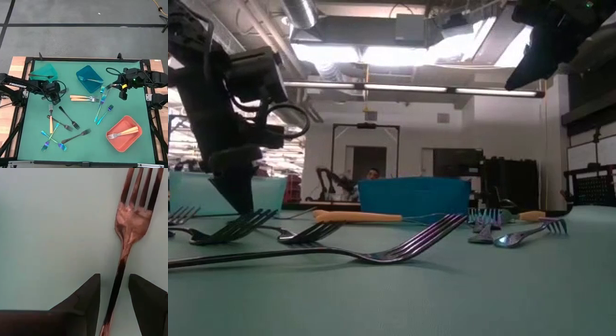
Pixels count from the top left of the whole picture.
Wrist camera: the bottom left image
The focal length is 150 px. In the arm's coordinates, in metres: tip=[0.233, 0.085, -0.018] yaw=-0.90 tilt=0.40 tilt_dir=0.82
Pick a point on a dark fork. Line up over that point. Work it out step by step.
Dark fork: at (129, 228)
Spot straight below the gripper: (114, 279)
Gap right in the image ≈ 0.010 m
Gap up in the image ≈ 0.035 m
Image right, in the arm's axes = (cos(yaw), sin(yaw)) = (cos(-0.90), sin(-0.90)) = (0.622, -0.783)
Image up, in the arm's axes = (-sin(yaw), cos(yaw)) = (0.783, 0.622)
Move = gap right · image right + gap up · image up = 0.010 · (0.622, -0.783) + 0.035 · (0.783, 0.622) = (0.034, 0.014) m
New position = tip + move = (0.233, 0.085) + (0.034, 0.014) = (0.267, 0.099) m
Distance to move = √(0.034² + 0.014²) = 0.037 m
Lined up already (within 0.02 m)? 0.037 ≥ 0.02, so no
